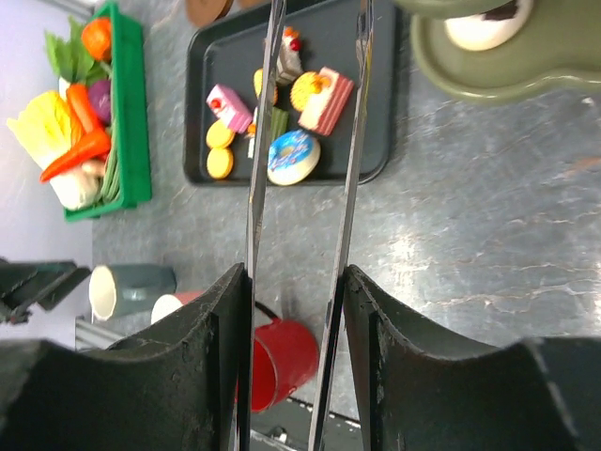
Q1. In the camera view, which horizontal direction from the gripper is the white pastry located at (474, 33) in?
A1. right

Q2. left or right: which way does the blue-iced pastry located at (295, 152) go to reach the white pastry located at (474, 33)?
A2. right

Q3. For moving the white pastry located at (474, 33) to the blue-iced pastry located at (295, 152), state the direction in the image: up or down.
A3. down

